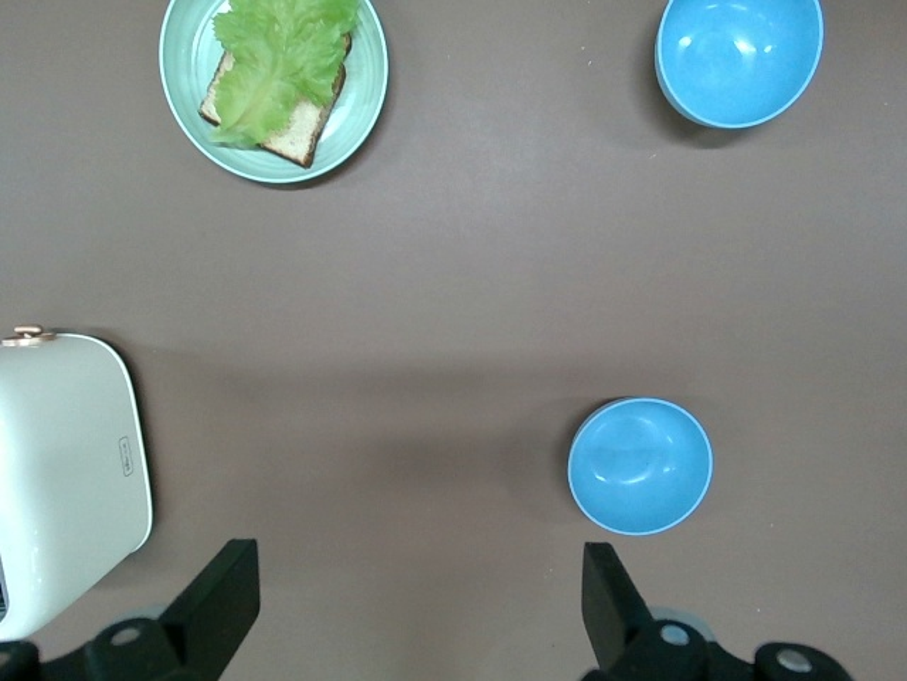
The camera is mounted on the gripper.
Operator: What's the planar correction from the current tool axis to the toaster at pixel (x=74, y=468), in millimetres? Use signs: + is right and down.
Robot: -306, 63
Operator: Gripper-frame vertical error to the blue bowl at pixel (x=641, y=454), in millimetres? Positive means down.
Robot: 80
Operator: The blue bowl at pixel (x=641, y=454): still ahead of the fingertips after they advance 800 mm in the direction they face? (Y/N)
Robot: N
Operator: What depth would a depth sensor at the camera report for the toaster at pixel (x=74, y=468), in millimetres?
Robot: 448
